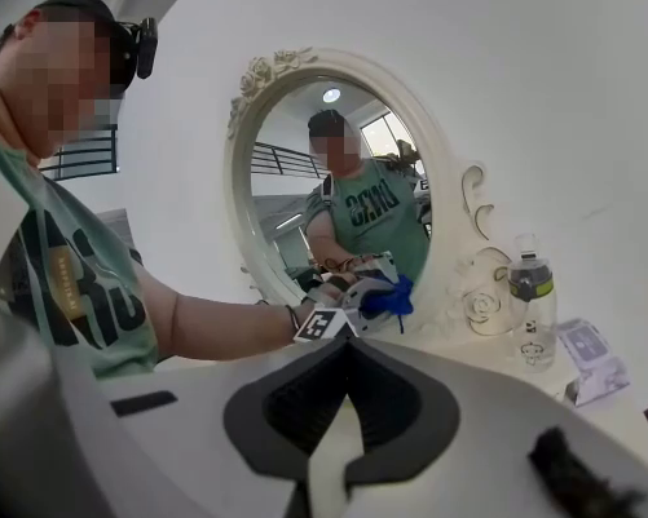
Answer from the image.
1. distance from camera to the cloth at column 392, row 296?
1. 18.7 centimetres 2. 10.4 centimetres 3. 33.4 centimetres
3.
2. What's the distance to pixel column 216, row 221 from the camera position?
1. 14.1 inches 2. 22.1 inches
2.
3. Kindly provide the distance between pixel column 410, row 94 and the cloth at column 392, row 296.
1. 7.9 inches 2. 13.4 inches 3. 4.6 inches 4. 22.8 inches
2.
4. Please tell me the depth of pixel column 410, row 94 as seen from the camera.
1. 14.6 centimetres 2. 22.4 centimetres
2.
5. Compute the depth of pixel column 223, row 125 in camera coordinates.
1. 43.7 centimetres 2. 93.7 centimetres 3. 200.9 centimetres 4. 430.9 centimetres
1.
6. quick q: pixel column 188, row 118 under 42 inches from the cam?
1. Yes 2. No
1.
